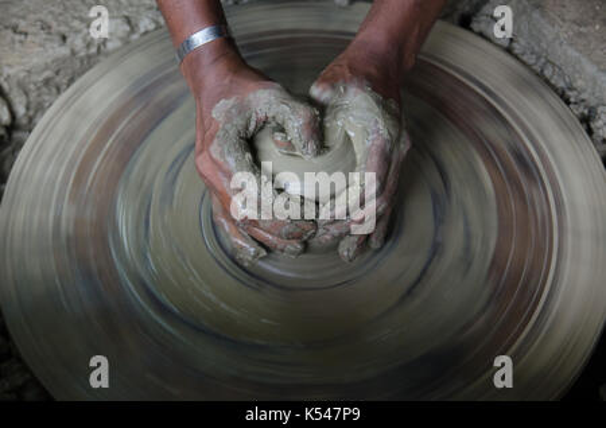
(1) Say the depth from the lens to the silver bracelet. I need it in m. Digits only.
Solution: 0.828
